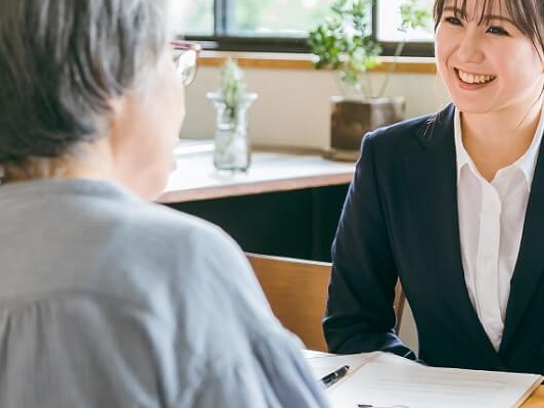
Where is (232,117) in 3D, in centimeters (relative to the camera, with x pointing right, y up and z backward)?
(-10, 22, -350)

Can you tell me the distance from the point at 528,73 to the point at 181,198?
3.70ft

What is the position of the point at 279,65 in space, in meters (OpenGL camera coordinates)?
(0.02, 0.41, -4.15)

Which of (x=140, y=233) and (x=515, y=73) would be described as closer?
(x=140, y=233)

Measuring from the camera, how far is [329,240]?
12.3ft

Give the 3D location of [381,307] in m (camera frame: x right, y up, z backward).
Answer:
(0.18, -0.17, -2.21)

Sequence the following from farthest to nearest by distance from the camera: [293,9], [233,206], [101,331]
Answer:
[293,9]
[233,206]
[101,331]

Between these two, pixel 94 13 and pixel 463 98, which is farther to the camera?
pixel 463 98

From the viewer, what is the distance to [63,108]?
1.05 meters

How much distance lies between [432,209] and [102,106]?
1.16 metres

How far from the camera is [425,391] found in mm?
1791

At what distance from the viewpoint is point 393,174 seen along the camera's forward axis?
2.21m

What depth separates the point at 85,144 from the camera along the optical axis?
1.08m

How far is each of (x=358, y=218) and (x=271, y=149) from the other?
1898 millimetres

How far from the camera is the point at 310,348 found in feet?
8.14

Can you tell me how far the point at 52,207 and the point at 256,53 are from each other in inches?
131

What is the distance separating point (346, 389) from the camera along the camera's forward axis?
1793 millimetres

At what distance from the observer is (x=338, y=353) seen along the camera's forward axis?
2155 mm

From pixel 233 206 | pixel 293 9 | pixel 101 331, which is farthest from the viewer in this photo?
pixel 293 9

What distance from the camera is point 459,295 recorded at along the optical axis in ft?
6.93

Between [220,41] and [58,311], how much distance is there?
3543mm

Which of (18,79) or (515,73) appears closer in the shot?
(18,79)

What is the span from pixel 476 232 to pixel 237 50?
2.39m
